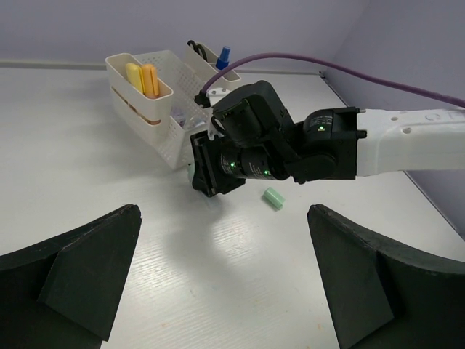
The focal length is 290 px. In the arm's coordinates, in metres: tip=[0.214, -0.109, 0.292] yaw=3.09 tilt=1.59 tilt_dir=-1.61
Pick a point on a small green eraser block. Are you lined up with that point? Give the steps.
Small green eraser block: at (272, 195)
Where the gripper would land if lowered straight down: (157, 330)
Offset right in the picture ≈ 0.171 m
Offset up in the picture ≈ 0.239 m
Picture right, in the arm's axes = (cos(yaw), sin(yaw)) = (cos(3.09), sin(3.09)) = (-0.999, 0.052)
Picture up, in the arm's axes = (-sin(yaw), cos(yaw)) = (-0.052, -0.999)
Move = offset right × picture right + offset up × picture up = 0.171 × (-0.999, 0.052) + 0.239 × (-0.052, -0.999) = (-0.183, -0.230) m
New position = tip + move = (0.214, -0.109) + (-0.183, -0.230) = (0.031, -0.339) m
Distance to move = √((-0.183)² + (-0.230)²) = 0.294 m
Lined up (within 0.02 m)? 0.294 ≥ 0.02, so no
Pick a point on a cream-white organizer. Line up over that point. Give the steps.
Cream-white organizer: at (147, 115)
Where the gripper would land if lowered straight down: (157, 330)
Offset right in the picture ≈ -0.074 m
Offset up in the picture ≈ 0.264 m
Picture right, in the arm's axes = (cos(yaw), sin(yaw)) = (cos(3.09), sin(3.09)) = (-0.999, 0.052)
Picture up, in the arm's axes = (-sin(yaw), cos(yaw)) = (-0.052, -0.999)
Move = offset right × picture right + offset up × picture up = -0.074 × (-0.999, 0.052) + 0.264 × (-0.052, -0.999) = (0.060, -0.268) m
New position = tip + move = (0.214, -0.109) + (0.060, -0.268) = (0.274, -0.377) m
Distance to move = √(0.060² + (-0.268)²) = 0.275 m
Already lined up (within 0.02 m)? 0.275 ≥ 0.02, so no
